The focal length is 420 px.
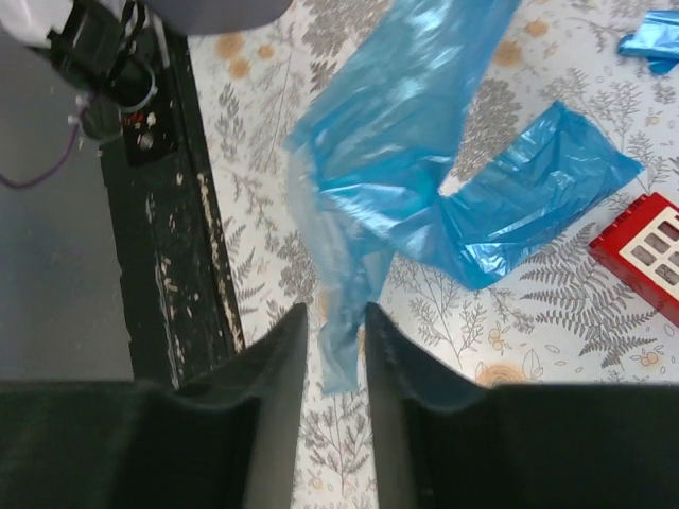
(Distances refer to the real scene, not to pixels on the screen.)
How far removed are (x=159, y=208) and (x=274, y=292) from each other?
190 millimetres

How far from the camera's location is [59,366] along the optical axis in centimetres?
50.2

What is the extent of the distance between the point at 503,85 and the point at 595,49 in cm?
9.1

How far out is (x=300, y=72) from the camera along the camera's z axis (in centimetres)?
48.8

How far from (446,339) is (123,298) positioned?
374 mm

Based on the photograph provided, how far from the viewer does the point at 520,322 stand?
0.38m

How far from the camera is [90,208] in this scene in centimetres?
53.5

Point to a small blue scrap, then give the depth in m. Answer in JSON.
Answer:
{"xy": [649, 37], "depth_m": 0.375}

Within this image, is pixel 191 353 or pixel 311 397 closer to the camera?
pixel 311 397

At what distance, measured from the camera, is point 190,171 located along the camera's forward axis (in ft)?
1.67

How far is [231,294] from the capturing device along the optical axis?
0.46 m

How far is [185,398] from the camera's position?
0.225 ft

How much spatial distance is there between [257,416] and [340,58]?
48.8 centimetres

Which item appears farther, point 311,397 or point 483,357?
point 311,397

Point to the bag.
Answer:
[404, 158]

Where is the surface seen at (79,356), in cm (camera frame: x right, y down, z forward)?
(-31.4, 11.8, 49.7)

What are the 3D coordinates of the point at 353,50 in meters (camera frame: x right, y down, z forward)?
(0.016, -0.239, 0.475)

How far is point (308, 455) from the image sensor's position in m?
0.40

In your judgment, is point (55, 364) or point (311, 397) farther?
point (55, 364)
